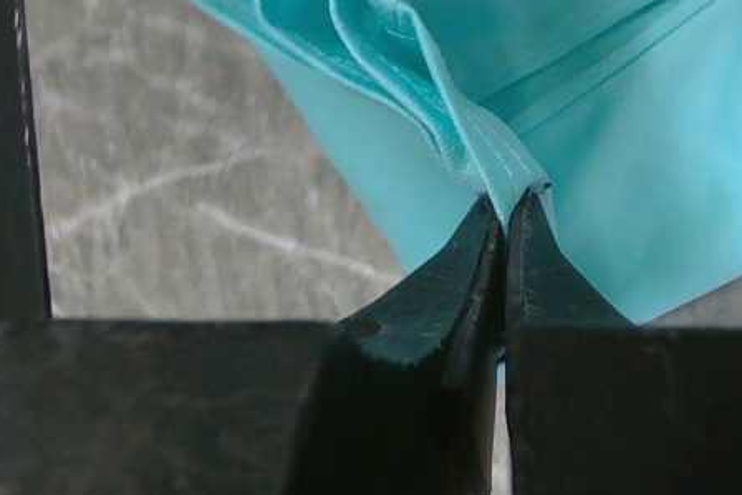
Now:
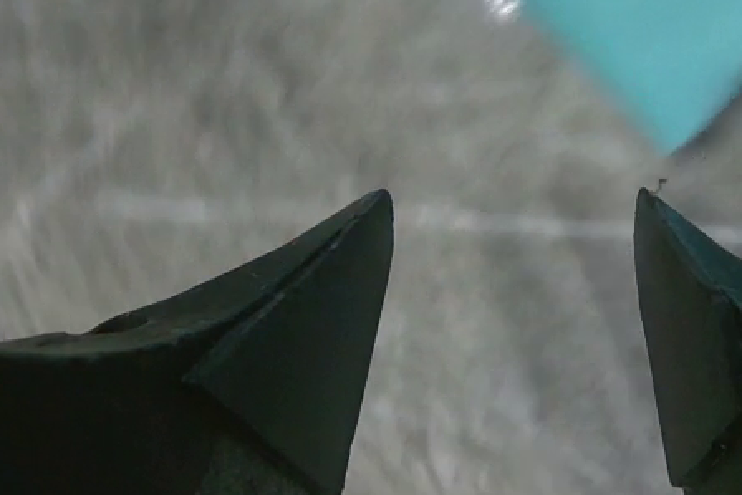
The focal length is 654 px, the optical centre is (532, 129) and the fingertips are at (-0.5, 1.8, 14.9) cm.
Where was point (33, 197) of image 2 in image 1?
[140, 187]
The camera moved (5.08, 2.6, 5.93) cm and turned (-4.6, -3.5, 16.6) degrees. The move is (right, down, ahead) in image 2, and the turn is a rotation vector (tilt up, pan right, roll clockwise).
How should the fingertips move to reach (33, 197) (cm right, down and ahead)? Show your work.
In image 1: (140, 187)
Lens distortion: small
Without the rotation = (140, 187) rotated by (4.6, 3.5, -16.6) degrees = (219, 233)
Parallax in x = 219 - 33 = 186 px
Pixels from centre = 219 - 532 = -313 px
Depth = (focal length · move right - pixels from centre · move ahead) / parallax = (654 · 5.08 - (-313) · 5.93) / 186 = (3322.32 - (-1856.09)) / 186 = 5178.41 / 186 = 27.8 cm
Right of the camera ≈ -21.5 cm
Down from the camera ≈ 3.0 cm
Offset = (right, down, depth) - fingertips = (-21.5, 3.0, 27.8) - (-0.5, 1.8, 14.9) = (-21.0, 1.2, 12.9) cm
Would the fingertips close on that exact spot? no
